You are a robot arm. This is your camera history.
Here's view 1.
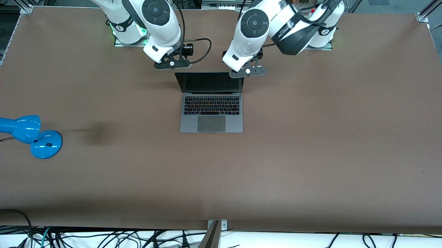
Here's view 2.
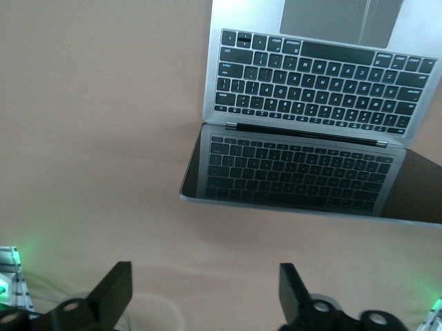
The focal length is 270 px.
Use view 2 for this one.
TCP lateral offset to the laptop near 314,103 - Right by 13.4 centimeters.
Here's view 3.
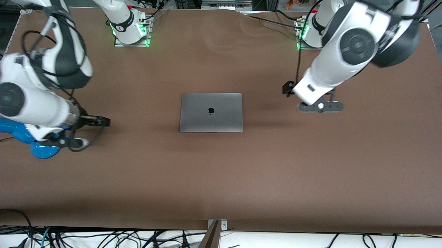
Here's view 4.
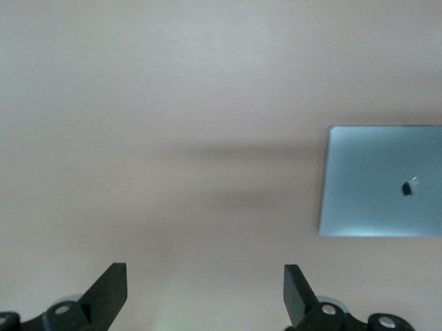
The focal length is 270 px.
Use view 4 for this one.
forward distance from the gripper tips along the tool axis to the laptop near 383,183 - 31.6 centimeters.
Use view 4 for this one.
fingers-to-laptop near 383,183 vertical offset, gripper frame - Up by 0.7 centimeters.
